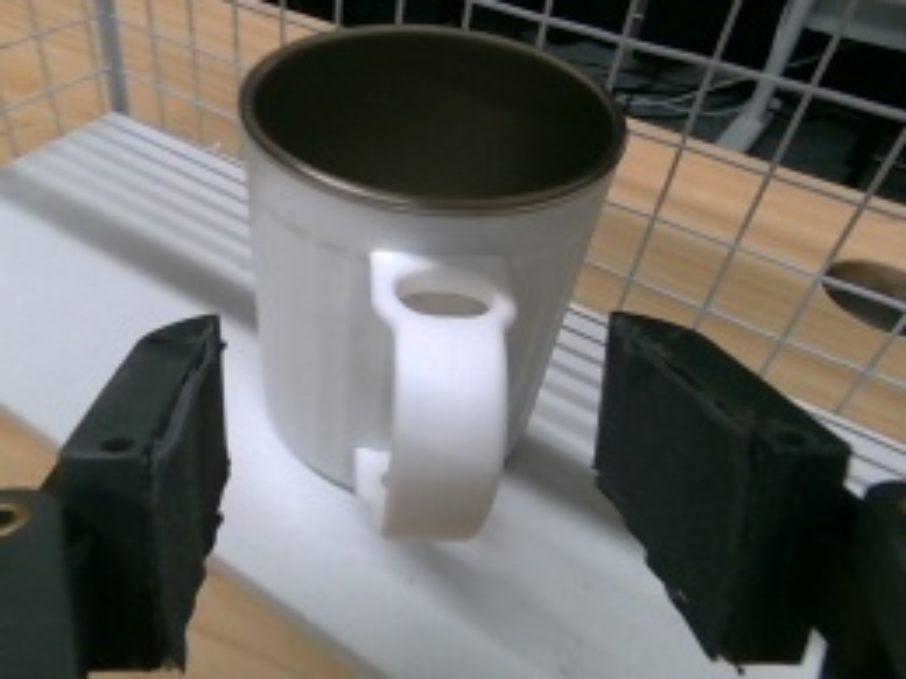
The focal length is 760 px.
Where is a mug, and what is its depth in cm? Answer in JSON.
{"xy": [425, 253], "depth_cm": 15.6}
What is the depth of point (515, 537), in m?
0.205
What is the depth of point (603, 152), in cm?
17.1
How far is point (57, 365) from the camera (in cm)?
24.3
